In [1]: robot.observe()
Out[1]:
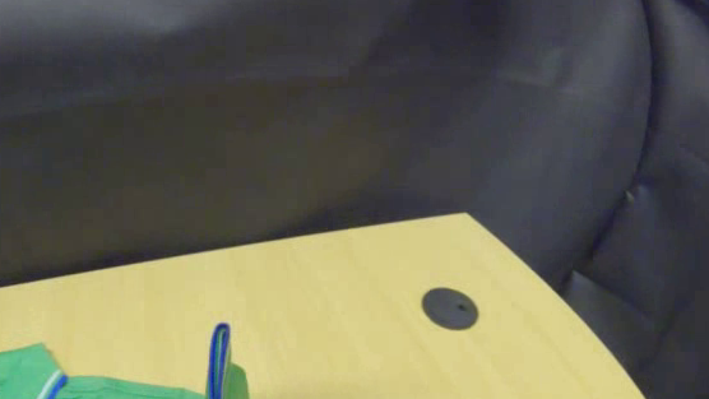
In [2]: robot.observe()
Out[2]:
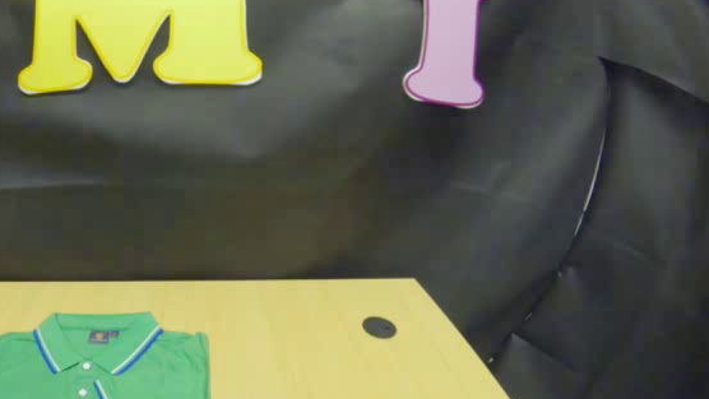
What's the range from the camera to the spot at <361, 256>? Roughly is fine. ~29 inches
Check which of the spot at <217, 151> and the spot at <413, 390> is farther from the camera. the spot at <217, 151>
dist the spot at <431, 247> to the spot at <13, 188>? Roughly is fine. ~29 inches
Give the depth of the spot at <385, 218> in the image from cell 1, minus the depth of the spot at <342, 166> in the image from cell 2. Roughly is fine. -7 inches
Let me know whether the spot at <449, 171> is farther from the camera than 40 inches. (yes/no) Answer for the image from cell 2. no
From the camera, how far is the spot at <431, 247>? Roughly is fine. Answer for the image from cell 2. ~31 inches
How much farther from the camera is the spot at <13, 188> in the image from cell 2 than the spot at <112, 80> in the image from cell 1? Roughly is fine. 8 inches
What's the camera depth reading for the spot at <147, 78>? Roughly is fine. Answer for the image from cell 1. ~11 inches
